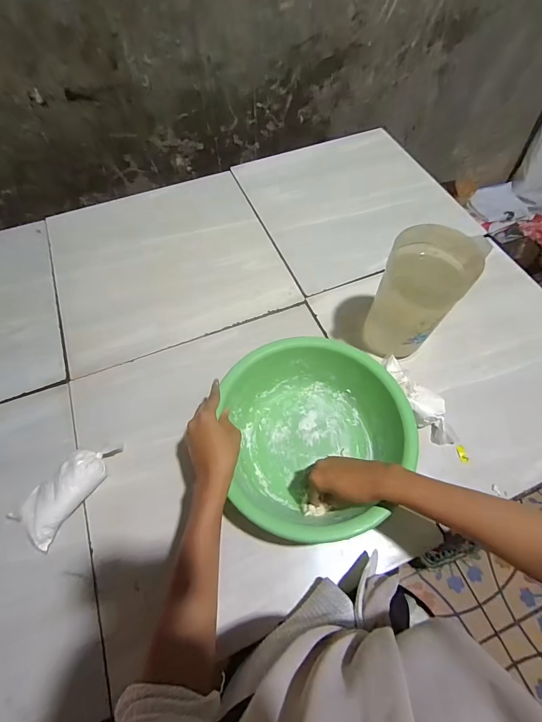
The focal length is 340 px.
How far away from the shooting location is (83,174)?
113.4cm

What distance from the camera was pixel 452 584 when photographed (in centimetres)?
120.1

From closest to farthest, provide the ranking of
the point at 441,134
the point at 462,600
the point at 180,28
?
1. the point at 180,28
2. the point at 462,600
3. the point at 441,134

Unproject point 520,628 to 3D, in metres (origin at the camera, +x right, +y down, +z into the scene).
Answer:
(0.821, 0.883, 1.118)

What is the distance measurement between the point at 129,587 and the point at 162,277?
0.571 meters

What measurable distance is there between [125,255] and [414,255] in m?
0.590

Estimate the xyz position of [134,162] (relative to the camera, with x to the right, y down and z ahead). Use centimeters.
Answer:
(-46.8, -68.0, 116.2)

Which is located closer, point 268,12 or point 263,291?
point 263,291

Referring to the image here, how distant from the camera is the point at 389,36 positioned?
1145 mm

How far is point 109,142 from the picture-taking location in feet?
3.560

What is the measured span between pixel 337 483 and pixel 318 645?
17.0 cm

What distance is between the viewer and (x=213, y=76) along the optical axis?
105.4 cm

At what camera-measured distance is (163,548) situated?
19.60 inches

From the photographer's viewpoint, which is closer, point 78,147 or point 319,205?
point 319,205

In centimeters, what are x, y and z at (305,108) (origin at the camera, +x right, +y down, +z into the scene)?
(12.6, -91.5, 122.9)

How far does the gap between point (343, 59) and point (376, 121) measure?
28.9cm

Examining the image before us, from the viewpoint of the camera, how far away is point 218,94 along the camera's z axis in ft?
3.592

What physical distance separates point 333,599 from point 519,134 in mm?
2265

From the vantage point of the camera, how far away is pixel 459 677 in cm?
23.6

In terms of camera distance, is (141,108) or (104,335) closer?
(104,335)

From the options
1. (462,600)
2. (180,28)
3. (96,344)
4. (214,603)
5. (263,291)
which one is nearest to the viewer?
(214,603)

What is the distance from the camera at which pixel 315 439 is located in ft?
1.912

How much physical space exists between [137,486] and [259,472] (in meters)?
0.194
